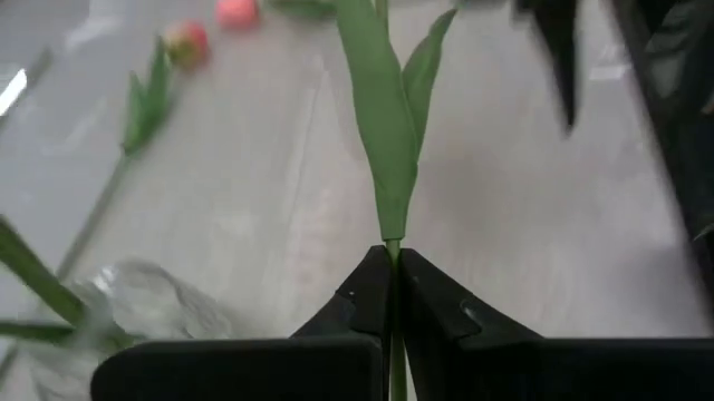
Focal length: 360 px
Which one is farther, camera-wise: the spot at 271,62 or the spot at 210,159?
the spot at 271,62
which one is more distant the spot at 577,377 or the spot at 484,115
the spot at 484,115
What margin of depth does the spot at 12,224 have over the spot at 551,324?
about 6.8 centimetres
